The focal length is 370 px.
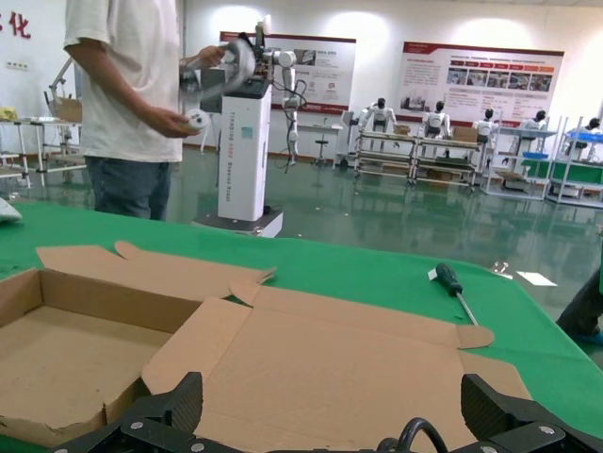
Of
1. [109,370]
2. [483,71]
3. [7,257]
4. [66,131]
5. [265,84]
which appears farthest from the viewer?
[483,71]

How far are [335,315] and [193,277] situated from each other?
0.878ft

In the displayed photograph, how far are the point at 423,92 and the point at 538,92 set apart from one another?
190.2 centimetres

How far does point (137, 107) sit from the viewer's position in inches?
41.47

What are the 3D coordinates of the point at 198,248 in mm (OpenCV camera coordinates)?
(-207, 39, 728)

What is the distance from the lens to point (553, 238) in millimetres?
4033

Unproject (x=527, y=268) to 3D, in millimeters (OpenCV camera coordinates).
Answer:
(1901, 337, 3113)

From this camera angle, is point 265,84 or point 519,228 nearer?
point 265,84

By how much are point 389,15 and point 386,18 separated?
0.06 metres

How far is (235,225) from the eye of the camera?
2540mm

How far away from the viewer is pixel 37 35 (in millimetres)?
4891

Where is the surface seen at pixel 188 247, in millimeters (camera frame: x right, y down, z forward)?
(-226, 37, 729)

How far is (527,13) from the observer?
6.01 meters

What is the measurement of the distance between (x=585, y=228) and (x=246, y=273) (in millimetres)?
5275

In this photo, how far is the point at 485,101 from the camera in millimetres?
6371

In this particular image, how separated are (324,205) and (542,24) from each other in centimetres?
507.3

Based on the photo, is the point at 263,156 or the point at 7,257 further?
the point at 263,156

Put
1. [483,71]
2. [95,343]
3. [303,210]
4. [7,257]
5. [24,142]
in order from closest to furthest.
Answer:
1. [95,343]
2. [7,257]
3. [303,210]
4. [24,142]
5. [483,71]

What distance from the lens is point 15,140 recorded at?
443.3 cm

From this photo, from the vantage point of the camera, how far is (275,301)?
444 mm

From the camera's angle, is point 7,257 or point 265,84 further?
point 265,84

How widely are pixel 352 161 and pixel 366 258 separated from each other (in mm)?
6179

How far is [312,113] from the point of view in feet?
22.41
